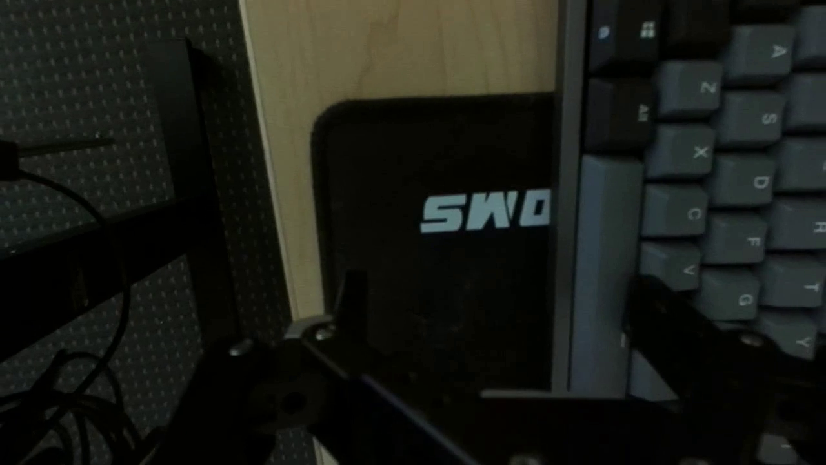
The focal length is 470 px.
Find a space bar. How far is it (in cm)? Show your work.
Pixel: (603, 258)
Edge pixels: (575, 274), (628, 277)
Apparent size = √((628 − 575)² + (277 − 274)²) = 53 px
Physical size ≈ 1.7 cm
Depth = focal length × physical size ÷ apparent size = 470 × 1.7 ÷ 53 = 15.1 cm
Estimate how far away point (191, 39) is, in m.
0.881
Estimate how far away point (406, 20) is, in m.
0.162
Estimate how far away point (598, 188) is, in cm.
15.0
